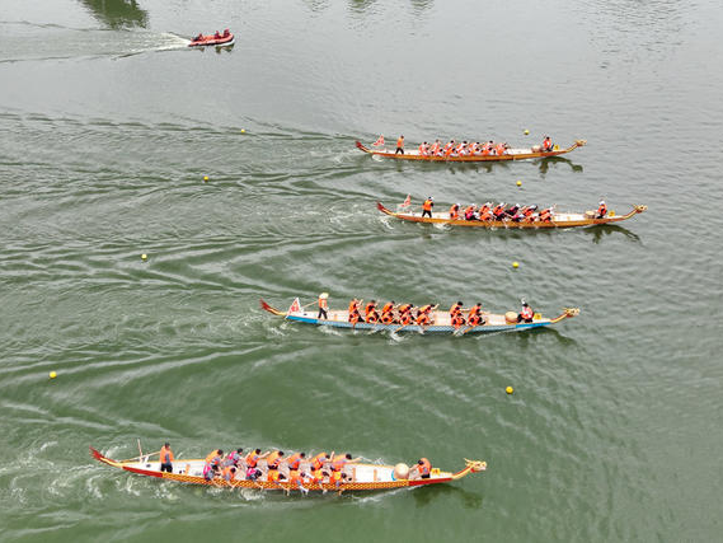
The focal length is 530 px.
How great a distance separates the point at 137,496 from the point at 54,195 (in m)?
24.7

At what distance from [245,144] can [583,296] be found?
1166 inches

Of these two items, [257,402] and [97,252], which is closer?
[257,402]

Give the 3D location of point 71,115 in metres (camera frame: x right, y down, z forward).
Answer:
(-26.96, -14.53, 48.57)

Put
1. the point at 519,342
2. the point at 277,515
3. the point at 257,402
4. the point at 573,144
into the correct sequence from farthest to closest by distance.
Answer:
the point at 573,144, the point at 519,342, the point at 257,402, the point at 277,515

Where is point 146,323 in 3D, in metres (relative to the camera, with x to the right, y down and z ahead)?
(-11.59, 2.81, 28.22)

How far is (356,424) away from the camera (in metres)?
24.9

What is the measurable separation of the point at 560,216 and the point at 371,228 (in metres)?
14.8

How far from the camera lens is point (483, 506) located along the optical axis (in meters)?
22.0

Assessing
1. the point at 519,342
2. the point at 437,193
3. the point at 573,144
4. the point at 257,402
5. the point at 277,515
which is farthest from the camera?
the point at 573,144

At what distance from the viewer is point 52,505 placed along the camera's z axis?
2094cm

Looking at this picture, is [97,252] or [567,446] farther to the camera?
[97,252]

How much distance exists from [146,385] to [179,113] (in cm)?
3326

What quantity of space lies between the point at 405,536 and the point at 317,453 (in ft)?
16.9

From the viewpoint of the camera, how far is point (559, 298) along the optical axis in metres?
33.3

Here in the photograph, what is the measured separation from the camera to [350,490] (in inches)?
873

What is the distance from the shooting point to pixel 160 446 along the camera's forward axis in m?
23.3

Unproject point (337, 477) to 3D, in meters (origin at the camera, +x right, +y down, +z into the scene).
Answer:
(-0.99, 8.38, 21.44)

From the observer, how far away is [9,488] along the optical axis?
21225 millimetres

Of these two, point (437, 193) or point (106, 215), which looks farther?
point (437, 193)

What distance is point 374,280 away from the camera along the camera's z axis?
3345 cm

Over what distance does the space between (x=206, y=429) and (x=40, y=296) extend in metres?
13.5

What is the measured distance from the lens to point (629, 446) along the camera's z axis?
24.4m
